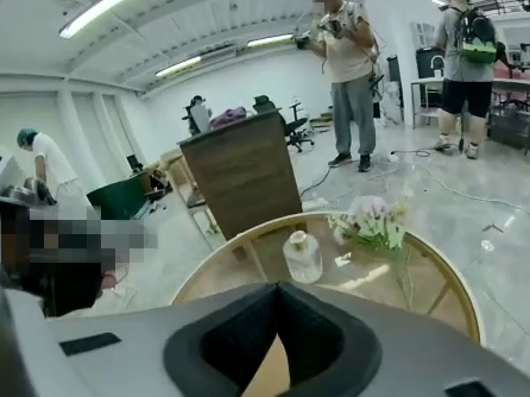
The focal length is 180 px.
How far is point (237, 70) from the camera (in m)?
4.461
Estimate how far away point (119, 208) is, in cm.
228.5
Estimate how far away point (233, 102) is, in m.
4.774
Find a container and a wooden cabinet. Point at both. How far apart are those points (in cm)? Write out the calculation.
Container: at (303, 256), depth ≈ 31.8 cm
Wooden cabinet: at (245, 174), depth ≈ 84.4 cm
Gap in the image plane ≈ 29.1 cm
Depth gap = 84.4 − 31.8 = 52.6 cm
Straight-line distance = √(gap in the image plane² + depth gap²) = √(29.1² + 52.6²) = 60.1 cm
